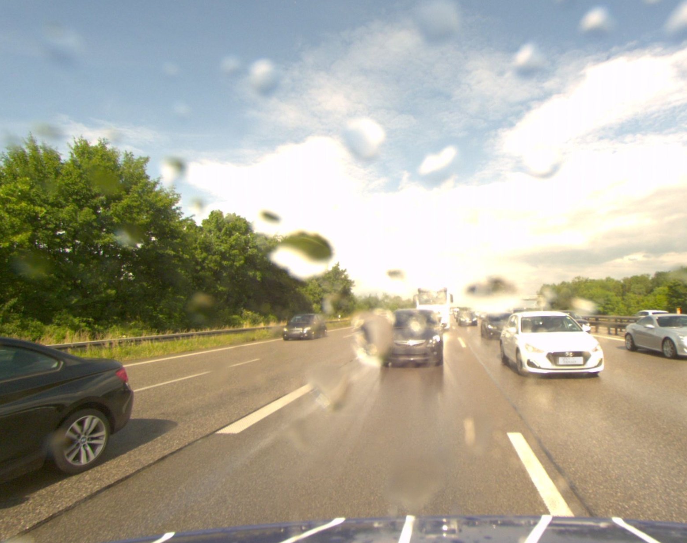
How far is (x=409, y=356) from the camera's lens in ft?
35.6

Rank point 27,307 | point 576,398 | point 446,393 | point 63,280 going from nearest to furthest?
point 576,398 → point 446,393 → point 63,280 → point 27,307

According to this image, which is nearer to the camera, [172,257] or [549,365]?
[549,365]

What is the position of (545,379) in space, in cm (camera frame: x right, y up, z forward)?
(468, -248, 848)

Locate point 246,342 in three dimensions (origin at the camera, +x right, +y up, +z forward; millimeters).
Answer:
(-5403, -4195, 24326)

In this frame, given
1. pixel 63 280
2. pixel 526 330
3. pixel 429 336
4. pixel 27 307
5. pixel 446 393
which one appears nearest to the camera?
pixel 446 393

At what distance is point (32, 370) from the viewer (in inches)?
169

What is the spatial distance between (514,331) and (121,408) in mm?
8281

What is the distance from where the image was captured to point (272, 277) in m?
35.8

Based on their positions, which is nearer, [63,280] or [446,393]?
[446,393]

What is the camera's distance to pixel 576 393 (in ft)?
22.3

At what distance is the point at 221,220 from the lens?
103 ft

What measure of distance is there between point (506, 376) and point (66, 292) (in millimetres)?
18865

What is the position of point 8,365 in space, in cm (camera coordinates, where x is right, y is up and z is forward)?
(-294, -87, 411)

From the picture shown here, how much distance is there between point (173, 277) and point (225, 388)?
17.7 meters

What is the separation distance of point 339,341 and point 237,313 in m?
12.2

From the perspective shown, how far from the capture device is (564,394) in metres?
6.99

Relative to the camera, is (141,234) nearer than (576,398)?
No

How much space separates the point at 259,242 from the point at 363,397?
26.0 m

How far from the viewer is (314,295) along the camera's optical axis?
2150 inches

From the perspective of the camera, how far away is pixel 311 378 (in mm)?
10369

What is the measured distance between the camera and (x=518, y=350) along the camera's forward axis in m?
8.72

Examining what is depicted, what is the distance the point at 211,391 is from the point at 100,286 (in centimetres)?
1422
